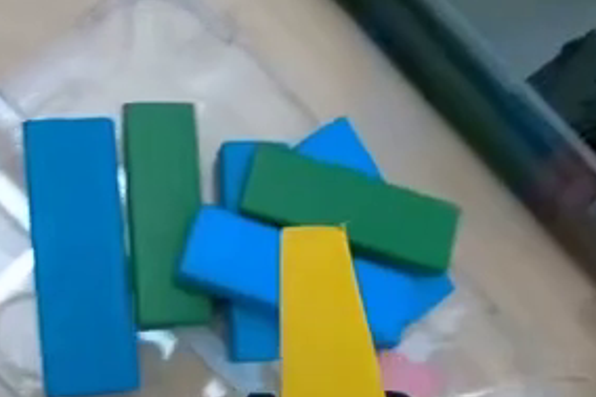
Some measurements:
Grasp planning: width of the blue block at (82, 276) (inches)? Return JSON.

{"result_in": 1.1}

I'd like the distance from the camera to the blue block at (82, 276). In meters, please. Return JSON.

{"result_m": 0.215}

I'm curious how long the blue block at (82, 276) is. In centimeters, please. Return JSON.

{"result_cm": 8.8}

